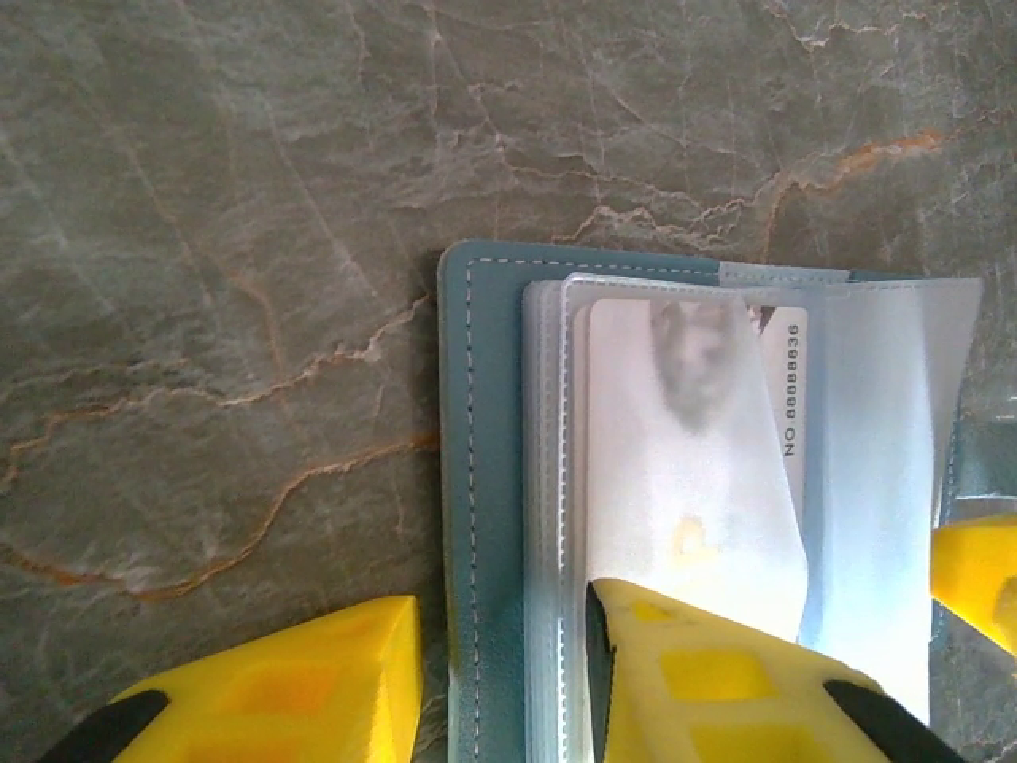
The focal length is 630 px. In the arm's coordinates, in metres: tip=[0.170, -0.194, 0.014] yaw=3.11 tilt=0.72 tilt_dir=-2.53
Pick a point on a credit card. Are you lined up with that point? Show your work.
Credit card: pixel (699, 461)
Spot straight below the gripper: (508, 614)
Error right in the picture ≈ 0.032 m
Error up in the picture ≈ 0.021 m
Picture right, in the arm's axes = (cos(yaw), sin(yaw)) = (cos(3.11), sin(3.11)) = (-1.000, 0.032)
Picture up, in the arm's axes = (-sin(yaw), cos(yaw)) = (-0.032, -1.000)
Move = error right × picture right + error up × picture up = 0.032 × (-1.000, 0.032) + 0.021 × (-0.032, -1.000) = (-0.033, -0.020) m
New position = tip + move = (0.170, -0.194) + (-0.033, -0.020) = (0.137, -0.214) m
Length of the move = √((-0.033)² + (-0.020)²) = 0.039 m
Lined up (within 0.02 m)? 0.039 ≥ 0.02, so no
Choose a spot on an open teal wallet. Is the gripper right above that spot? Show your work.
Open teal wallet: pixel (480, 479)
Spot straight below the gripper: (508, 614)
Error right in the picture ≈ -0.005 m
Error up in the picture ≈ 0.021 m
Picture right, in the arm's axes = (cos(yaw), sin(yaw)) = (cos(3.11), sin(3.11)) = (-1.000, 0.032)
Picture up, in the arm's axes = (-sin(yaw), cos(yaw)) = (-0.032, -1.000)
Move = error right × picture right + error up × picture up = -0.005 × (-1.000, 0.032) + 0.021 × (-0.032, -1.000) = (0.004, -0.021) m
New position = tip + move = (0.170, -0.194) + (0.004, -0.021) = (0.174, -0.215) m
Length of the move = √(0.004² + (-0.021)²) = 0.021 m
Lined up (within 0.02 m)? 0.021 ≥ 0.02, so no
